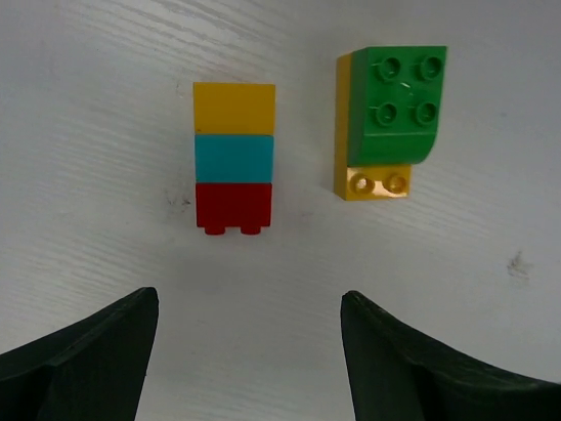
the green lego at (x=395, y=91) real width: 4 cm
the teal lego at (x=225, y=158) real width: 2 cm
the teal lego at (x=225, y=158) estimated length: 3 cm
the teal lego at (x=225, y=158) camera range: 16 cm
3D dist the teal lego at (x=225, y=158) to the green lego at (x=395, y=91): 7 cm
